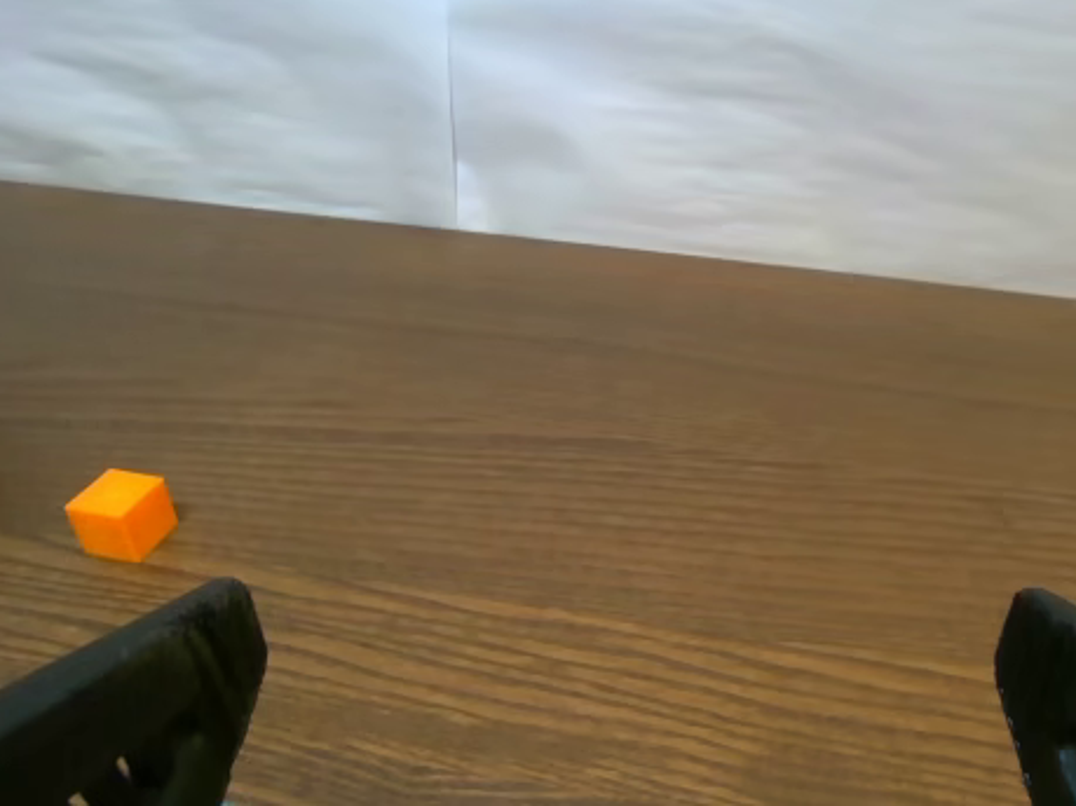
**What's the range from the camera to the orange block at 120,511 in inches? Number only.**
12.2

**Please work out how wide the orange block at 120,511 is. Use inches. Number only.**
1.6

